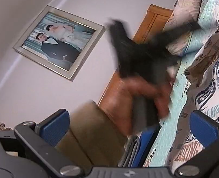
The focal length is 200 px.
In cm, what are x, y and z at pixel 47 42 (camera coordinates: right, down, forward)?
(-74.0, -52.5, 226.0)

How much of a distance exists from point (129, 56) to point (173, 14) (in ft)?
4.895

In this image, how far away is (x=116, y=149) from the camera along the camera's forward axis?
316 millimetres

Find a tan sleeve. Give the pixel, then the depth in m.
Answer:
(89, 131), 0.305 m

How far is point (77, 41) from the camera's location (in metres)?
2.239

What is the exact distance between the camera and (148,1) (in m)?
2.391

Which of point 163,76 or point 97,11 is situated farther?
point 97,11

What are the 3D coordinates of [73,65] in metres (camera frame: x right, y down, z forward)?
(-0.385, -0.239, 2.126)

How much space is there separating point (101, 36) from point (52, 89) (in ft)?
2.666

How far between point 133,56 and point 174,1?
8.144 feet

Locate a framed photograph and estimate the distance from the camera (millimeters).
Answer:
(60, 40), 2258 millimeters

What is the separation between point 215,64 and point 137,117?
14.4 cm

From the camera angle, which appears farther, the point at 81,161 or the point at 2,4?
the point at 2,4

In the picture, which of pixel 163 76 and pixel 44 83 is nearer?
pixel 163 76

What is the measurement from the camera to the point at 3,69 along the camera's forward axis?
2.166 m

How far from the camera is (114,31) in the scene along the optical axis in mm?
329

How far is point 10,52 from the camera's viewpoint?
2249 millimetres

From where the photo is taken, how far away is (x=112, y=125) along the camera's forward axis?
314 millimetres

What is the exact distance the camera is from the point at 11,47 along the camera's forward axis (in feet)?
7.458
